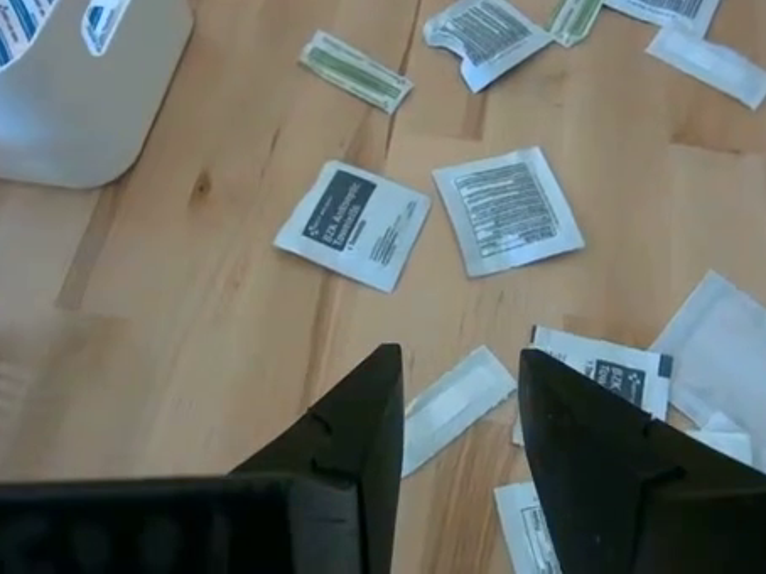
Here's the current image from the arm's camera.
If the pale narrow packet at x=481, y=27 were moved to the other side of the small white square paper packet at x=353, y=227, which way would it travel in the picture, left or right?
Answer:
Left.
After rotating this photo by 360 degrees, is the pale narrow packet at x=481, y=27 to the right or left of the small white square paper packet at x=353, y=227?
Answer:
Right.
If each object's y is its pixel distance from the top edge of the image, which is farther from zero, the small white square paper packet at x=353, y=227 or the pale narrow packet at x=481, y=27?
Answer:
The small white square paper packet.
